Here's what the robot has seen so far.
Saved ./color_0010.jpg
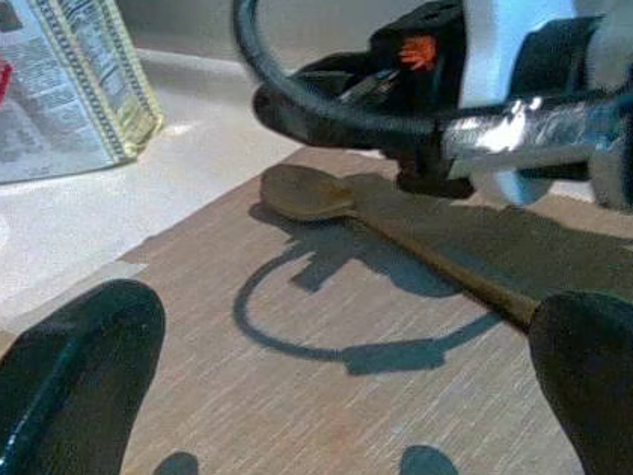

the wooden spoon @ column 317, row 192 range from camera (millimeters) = 327
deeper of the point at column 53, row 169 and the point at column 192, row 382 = point at column 53, row 169
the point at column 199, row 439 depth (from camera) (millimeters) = 210
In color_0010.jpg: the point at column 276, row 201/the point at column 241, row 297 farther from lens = point at column 276, row 201
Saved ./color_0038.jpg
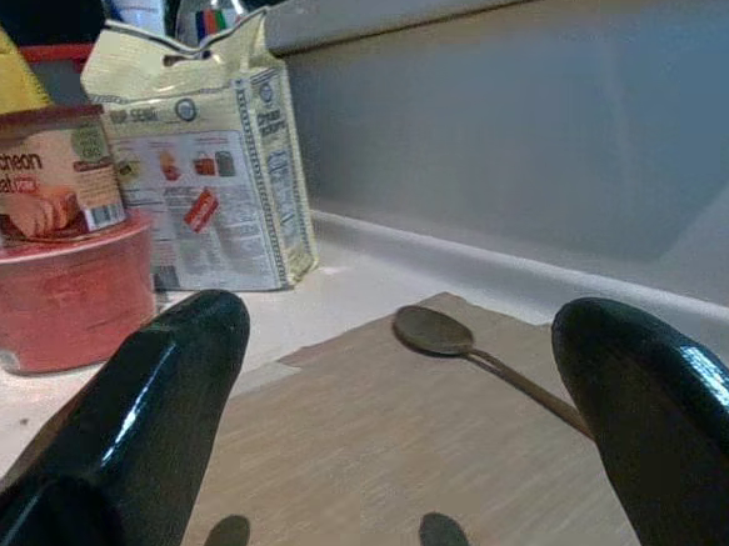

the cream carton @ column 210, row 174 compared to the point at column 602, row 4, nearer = point at column 602, row 4
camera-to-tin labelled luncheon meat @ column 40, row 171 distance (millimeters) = 297
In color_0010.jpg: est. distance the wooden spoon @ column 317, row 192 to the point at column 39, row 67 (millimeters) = 190
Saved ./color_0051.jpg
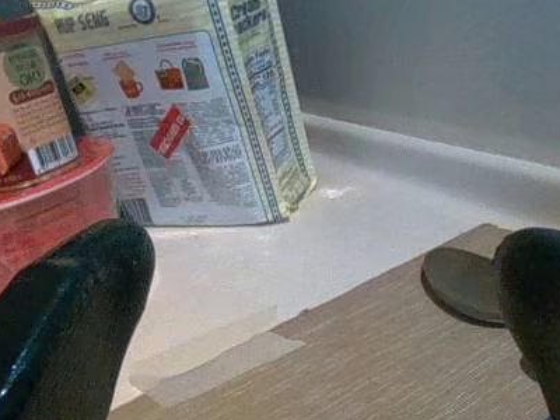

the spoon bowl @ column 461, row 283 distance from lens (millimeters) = 279
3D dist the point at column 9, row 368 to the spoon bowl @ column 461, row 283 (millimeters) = 249
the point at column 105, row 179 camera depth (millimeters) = 322
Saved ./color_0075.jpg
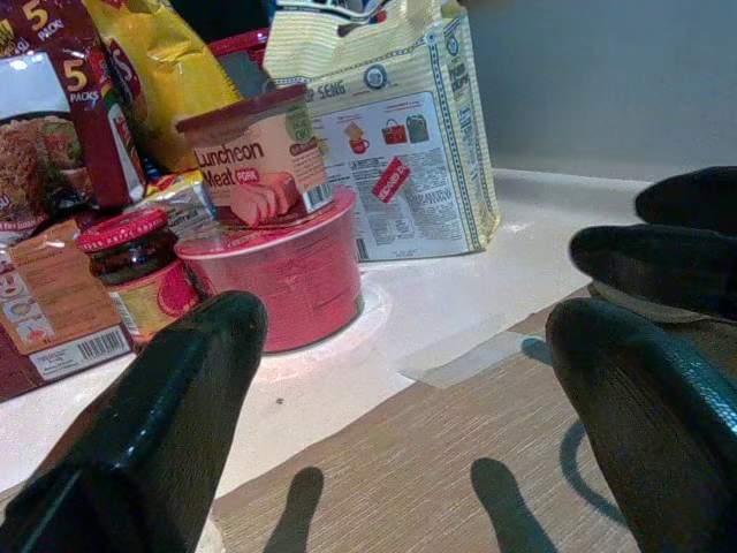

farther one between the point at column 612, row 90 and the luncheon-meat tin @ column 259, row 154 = point at column 612, row 90
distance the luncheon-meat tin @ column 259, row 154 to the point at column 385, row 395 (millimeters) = 159
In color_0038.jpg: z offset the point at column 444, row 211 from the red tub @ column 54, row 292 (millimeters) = 102
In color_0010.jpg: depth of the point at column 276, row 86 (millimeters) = 122
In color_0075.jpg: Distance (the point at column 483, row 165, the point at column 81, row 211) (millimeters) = 327
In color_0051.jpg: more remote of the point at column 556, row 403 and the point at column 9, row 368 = point at column 556, row 403
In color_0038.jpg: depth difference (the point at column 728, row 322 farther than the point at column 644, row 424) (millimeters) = 189
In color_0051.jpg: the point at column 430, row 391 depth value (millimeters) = 224
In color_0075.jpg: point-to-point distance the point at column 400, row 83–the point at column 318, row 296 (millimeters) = 160
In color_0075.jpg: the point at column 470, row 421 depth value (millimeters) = 223
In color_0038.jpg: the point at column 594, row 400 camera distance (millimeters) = 85
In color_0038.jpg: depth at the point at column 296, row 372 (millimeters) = 306
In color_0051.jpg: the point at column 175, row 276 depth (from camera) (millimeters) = 355
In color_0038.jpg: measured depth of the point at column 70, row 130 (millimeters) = 300
